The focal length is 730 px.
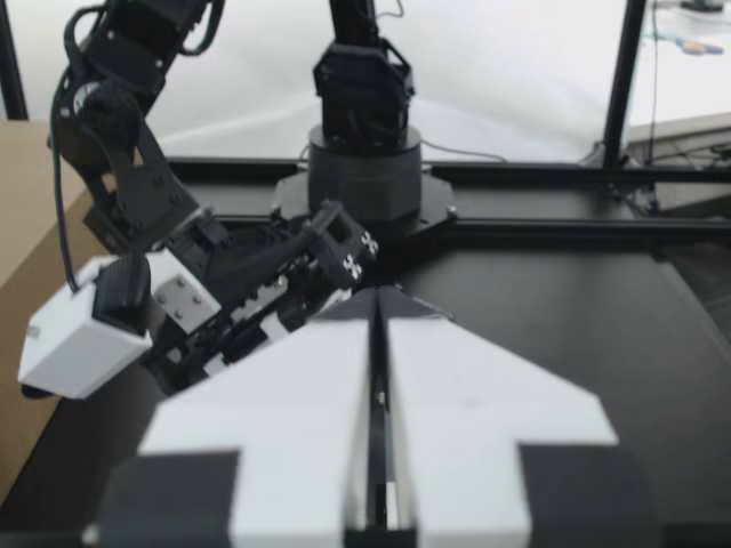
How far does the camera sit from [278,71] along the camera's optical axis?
107.3 centimetres

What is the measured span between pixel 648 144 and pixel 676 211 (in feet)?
0.52

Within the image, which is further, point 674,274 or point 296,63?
point 296,63

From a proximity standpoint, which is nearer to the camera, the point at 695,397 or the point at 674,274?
the point at 695,397

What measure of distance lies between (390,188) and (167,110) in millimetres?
476

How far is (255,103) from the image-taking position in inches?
42.97

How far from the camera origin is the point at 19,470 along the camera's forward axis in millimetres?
480

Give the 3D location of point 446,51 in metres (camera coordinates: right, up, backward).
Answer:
(0.078, 0.295, -0.983)

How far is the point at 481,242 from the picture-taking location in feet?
2.53

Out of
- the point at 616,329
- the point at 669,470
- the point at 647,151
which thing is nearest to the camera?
the point at 669,470

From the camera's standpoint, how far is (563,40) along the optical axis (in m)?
0.92

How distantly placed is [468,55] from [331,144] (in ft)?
1.07

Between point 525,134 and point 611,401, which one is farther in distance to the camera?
point 525,134

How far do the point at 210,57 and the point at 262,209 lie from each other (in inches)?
13.22

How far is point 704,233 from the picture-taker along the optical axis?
0.77 metres

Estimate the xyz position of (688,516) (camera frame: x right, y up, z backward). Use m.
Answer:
(0.190, -0.156, -0.461)

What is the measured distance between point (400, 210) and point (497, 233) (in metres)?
0.11

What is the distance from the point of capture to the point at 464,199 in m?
0.86

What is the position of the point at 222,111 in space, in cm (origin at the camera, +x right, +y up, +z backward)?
(-24.8, 23.8, -108.9)

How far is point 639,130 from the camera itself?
40.38 inches

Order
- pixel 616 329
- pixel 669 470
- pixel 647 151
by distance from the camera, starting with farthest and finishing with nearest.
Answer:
pixel 647 151 → pixel 616 329 → pixel 669 470

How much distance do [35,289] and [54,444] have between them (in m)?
0.11

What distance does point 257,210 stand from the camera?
83.2 centimetres
